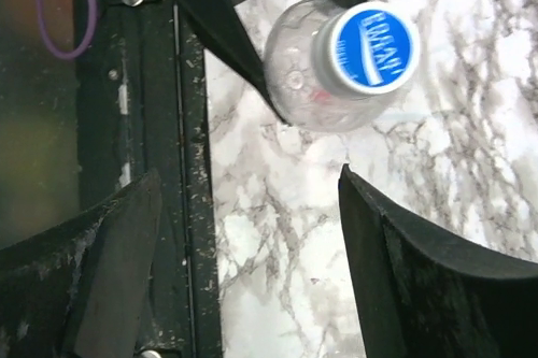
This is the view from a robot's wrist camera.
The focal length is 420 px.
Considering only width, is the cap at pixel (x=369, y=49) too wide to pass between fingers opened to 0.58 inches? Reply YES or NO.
YES.
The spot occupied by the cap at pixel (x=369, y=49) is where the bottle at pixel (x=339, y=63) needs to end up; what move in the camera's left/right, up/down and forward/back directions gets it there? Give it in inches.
Right by 0.4 inches, up by 0.2 inches, forward by 0.0 inches.
